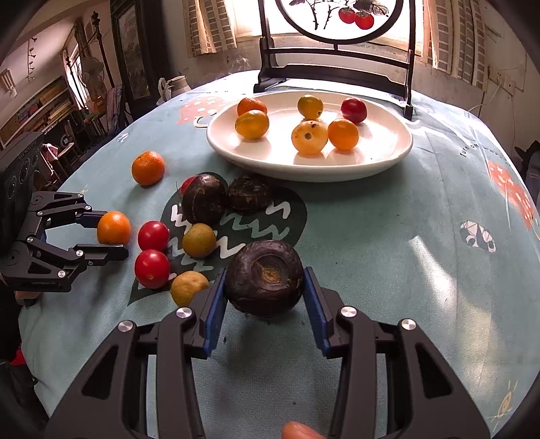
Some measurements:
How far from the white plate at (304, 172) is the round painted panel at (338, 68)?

39.9 cm

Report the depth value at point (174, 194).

21.5 cm

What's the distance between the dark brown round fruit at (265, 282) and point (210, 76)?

150.2 cm

